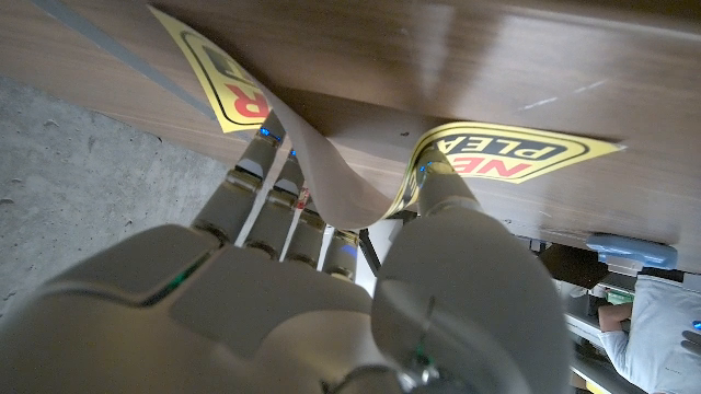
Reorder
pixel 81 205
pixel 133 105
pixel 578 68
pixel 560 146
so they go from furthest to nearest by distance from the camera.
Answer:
pixel 81 205
pixel 133 105
pixel 560 146
pixel 578 68

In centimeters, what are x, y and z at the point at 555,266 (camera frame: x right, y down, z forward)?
(79.7, 22.3, 92.1)

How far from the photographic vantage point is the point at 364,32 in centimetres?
7.8

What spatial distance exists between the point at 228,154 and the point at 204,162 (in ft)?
0.477

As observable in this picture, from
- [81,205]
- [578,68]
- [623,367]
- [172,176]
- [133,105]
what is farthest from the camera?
[623,367]

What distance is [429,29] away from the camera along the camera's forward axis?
7.1 cm

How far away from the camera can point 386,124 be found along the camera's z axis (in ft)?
0.478

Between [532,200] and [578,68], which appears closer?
[578,68]

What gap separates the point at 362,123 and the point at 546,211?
0.913 ft

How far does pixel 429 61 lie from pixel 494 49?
19 millimetres

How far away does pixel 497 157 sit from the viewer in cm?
14.3

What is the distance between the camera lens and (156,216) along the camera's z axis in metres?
0.447

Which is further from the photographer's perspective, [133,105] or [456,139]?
[133,105]

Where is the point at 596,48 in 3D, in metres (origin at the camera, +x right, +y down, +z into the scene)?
(0.068, -0.038, 0.065)

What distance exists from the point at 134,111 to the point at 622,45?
1.193 ft

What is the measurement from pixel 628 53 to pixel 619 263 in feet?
1.463

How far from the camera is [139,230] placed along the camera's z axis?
0.418 meters

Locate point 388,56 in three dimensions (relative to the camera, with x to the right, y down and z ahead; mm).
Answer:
(15, -48, 87)

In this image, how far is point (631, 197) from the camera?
17.7cm

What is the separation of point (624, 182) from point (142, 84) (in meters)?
0.328

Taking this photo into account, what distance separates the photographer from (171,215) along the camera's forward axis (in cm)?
48.3

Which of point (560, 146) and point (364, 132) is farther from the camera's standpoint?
point (364, 132)

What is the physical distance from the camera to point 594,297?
6.647ft
